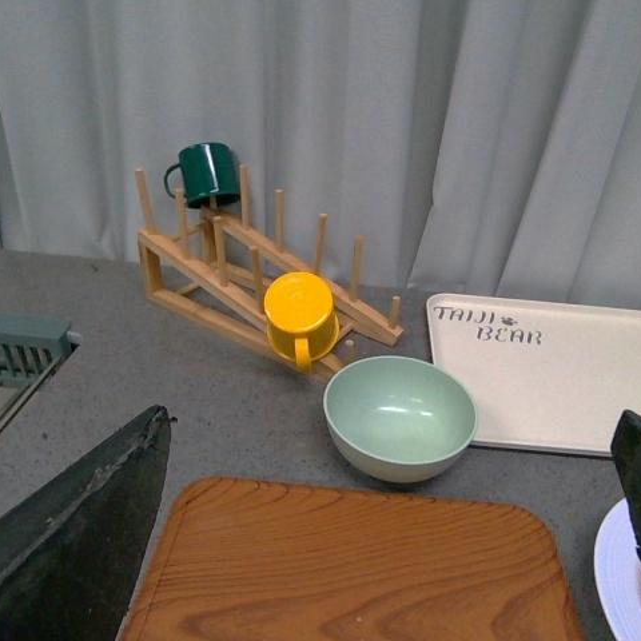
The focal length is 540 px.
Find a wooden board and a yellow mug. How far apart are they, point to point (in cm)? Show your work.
Wooden board: pixel (265, 561), depth ≈ 38.8 cm
Yellow mug: pixel (298, 299), depth ≈ 51.4 cm
Offset across the image ≈ 19.9 cm
Depth offset = 51.4 − 38.8 = 12.6 cm
Straight-line distance = √(offset across the image² + depth offset²) = √(19.9² + 12.6²) = 23.6 cm
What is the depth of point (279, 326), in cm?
50.5
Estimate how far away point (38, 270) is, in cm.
75.6
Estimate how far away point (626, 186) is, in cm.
65.8
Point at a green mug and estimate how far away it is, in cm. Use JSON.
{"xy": [206, 163], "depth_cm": 67.1}
